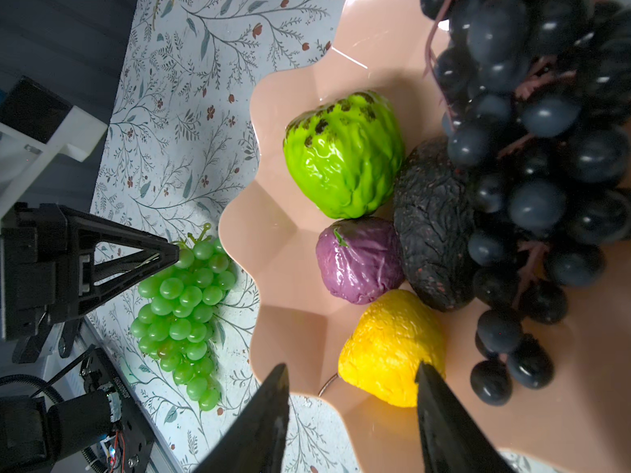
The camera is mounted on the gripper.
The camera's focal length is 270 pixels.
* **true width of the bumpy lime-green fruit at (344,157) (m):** 0.067
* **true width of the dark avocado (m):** 0.041
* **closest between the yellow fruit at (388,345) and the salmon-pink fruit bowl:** yellow fruit
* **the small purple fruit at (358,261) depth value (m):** 0.155
